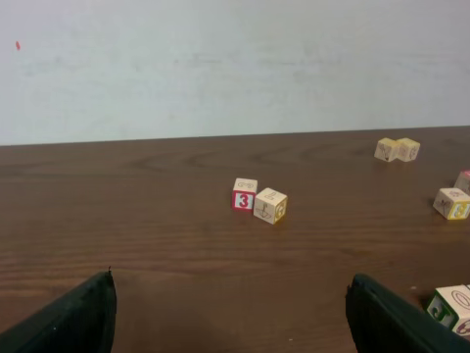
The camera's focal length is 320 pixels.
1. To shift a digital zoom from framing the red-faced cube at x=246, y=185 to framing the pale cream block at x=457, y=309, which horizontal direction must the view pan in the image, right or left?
right
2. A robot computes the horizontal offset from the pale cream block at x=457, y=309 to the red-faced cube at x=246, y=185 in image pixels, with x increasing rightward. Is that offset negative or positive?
negative
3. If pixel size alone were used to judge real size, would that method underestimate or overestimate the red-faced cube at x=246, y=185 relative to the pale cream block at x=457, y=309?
underestimate
